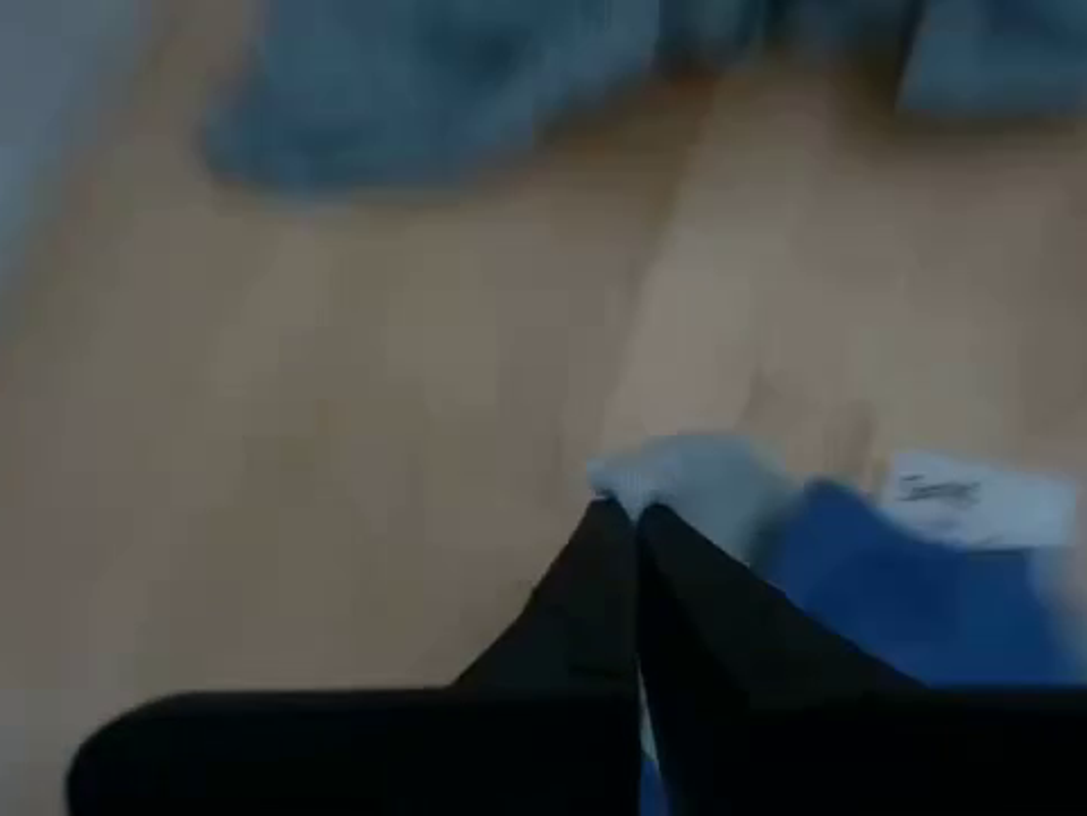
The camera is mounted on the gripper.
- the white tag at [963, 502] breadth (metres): 0.026
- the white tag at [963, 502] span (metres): 0.059
